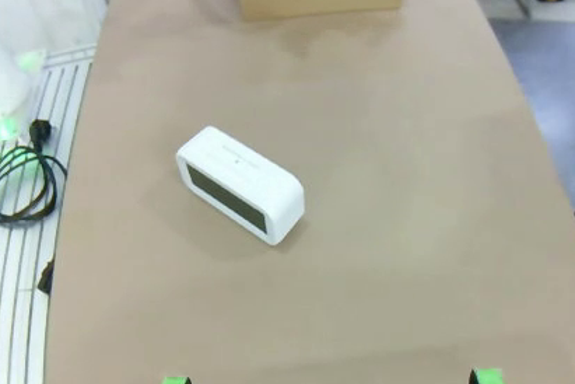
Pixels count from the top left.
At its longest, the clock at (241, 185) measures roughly 14 cm.
